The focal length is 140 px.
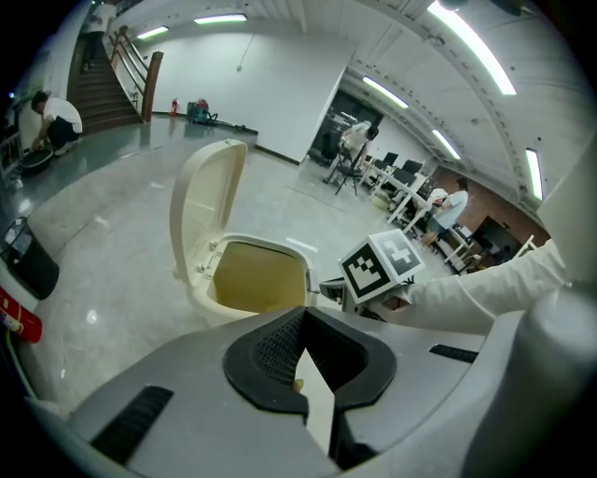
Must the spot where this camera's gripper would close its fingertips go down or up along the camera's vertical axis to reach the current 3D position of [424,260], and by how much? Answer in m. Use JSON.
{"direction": "down", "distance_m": 0.330}

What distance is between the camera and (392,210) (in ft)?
9.998

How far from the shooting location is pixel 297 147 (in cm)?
254.2

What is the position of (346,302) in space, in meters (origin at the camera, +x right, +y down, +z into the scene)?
(0.068, 0.098, 0.198)

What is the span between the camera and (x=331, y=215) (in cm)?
158.8

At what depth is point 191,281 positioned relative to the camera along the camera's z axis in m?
0.200

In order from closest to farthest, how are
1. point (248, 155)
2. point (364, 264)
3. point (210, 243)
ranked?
point (364, 264)
point (210, 243)
point (248, 155)

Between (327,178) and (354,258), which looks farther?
(327,178)

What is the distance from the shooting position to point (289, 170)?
7.387ft

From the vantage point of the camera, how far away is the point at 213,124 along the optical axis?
6.586ft

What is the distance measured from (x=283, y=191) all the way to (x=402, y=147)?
5001 mm

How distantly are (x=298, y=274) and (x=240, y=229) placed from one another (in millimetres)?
666

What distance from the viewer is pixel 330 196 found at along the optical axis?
6.801 feet

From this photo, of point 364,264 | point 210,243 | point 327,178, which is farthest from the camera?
point 327,178

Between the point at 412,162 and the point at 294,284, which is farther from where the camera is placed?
the point at 412,162

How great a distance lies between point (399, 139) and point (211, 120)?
5404 millimetres

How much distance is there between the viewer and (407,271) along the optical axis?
0.134m

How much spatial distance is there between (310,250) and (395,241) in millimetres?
852

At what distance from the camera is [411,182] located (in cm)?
196.1

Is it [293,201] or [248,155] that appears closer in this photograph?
[293,201]

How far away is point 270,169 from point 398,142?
15.415ft

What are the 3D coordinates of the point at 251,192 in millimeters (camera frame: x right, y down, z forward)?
(-474, -430, 1253)

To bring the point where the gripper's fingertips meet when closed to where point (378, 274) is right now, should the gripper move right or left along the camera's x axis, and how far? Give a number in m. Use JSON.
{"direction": "right", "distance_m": 0.077}

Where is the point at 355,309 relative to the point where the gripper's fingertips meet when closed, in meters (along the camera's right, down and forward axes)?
(0.069, 0.048, 0.072)

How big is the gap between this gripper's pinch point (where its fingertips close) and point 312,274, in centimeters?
23.3

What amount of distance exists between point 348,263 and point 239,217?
0.936 metres

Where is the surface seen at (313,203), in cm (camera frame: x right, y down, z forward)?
(14.3, -41.9, 163.8)
